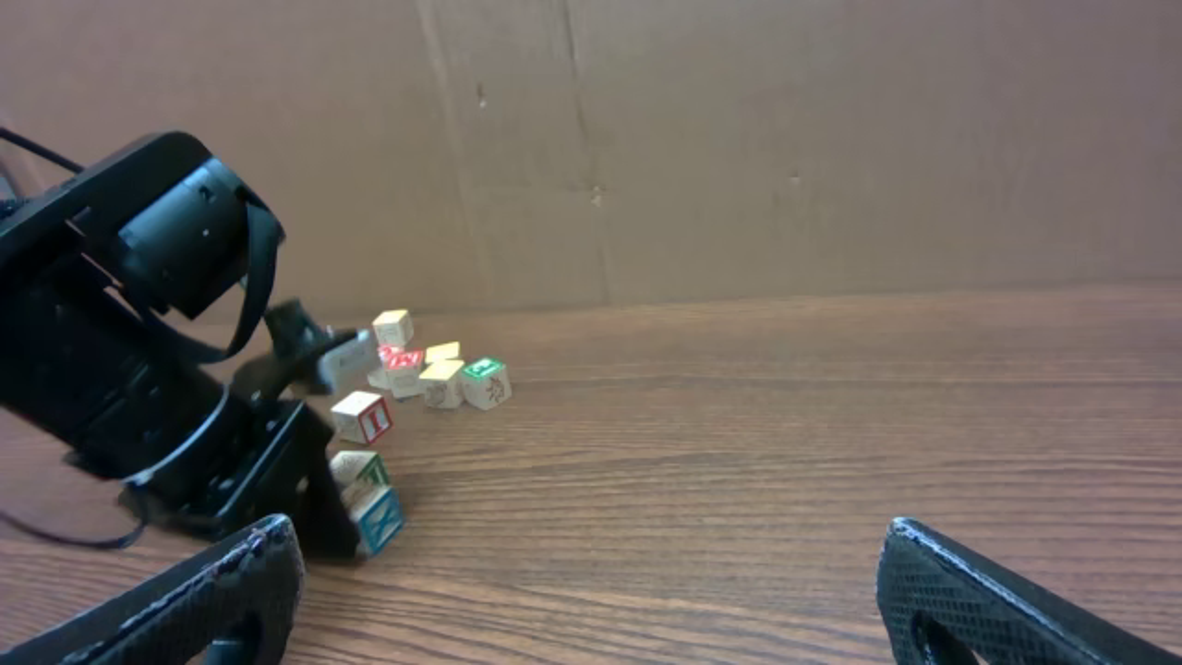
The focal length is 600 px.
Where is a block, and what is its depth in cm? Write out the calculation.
Location: (486, 375)
Edges: (480, 358), (491, 407)
Size in pixels = √((491 − 480)² + (407 − 358)²) = 50 px
Physical size ≈ 4.1 cm
Distance = focal length × physical size / size in pixels = 600 × 4.1 / 50 = 49.2 cm
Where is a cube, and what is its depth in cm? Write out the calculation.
Location: (440, 377)
Edges: (441, 361), (441, 407)
Size in pixels = 407 − 361 = 46 px
Physical size ≈ 3.9 cm
Distance = focal length × physical size / size in pixels = 600 × 3.9 / 46 = 50.9 cm
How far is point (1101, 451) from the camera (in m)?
0.347
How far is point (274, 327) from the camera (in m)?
0.347
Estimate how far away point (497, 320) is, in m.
0.665
